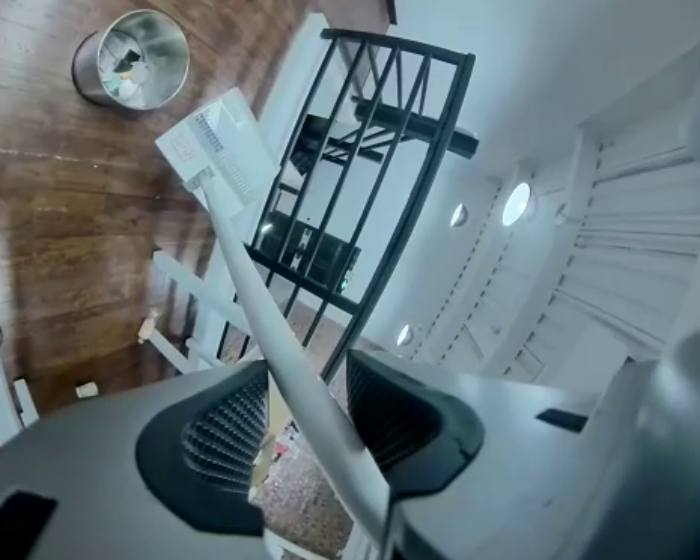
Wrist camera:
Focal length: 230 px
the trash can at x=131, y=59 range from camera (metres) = 0.28
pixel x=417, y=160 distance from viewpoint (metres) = 4.76
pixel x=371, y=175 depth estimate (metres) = 4.99
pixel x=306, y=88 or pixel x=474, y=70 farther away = pixel x=474, y=70
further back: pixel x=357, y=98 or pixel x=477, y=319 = pixel x=477, y=319
